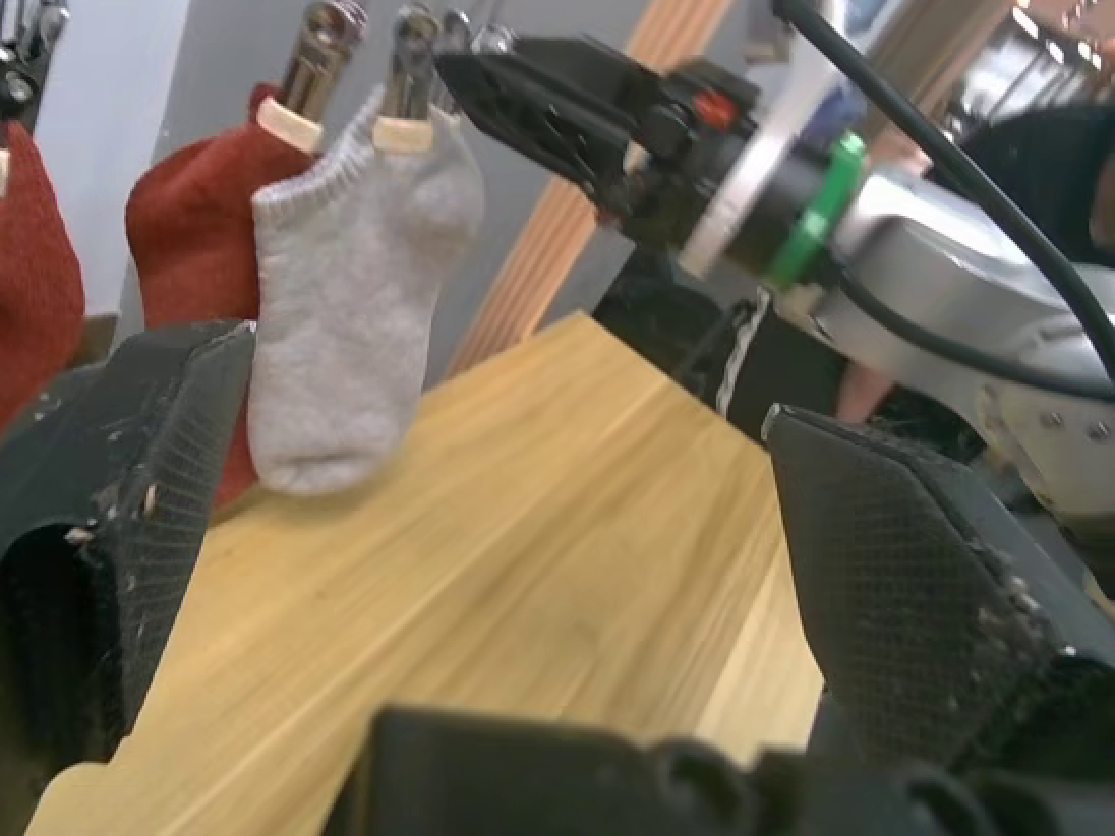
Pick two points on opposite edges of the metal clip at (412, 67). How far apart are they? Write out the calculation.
True size ≈ 3.5 cm
Edges: (403, 119), (423, 5)
Size in pixels = √((423 - 403)² + (119 - 5)²) = 116 px
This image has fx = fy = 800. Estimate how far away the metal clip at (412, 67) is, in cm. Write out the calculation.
Depth = focal length × true size / size in pixels = 800 × 3.5 / 116 = 24.1 cm
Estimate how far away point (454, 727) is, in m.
0.046
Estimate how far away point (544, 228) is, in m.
0.603
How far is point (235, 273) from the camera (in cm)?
29.1
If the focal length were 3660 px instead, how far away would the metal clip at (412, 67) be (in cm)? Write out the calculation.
Depth = focal length × true size / size in pixels = 3660 × 3.5 / 116 = 110.4 cm
